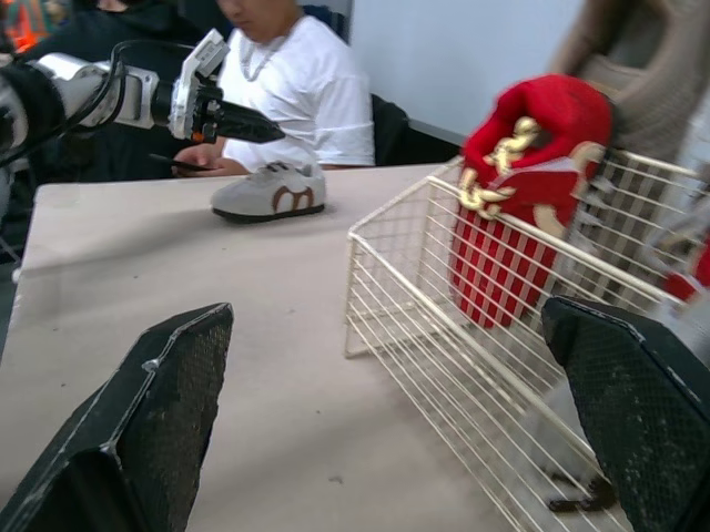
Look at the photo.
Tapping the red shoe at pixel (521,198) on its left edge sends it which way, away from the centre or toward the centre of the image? Away from the centre.
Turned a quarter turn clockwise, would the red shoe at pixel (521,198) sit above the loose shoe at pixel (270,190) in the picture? No.
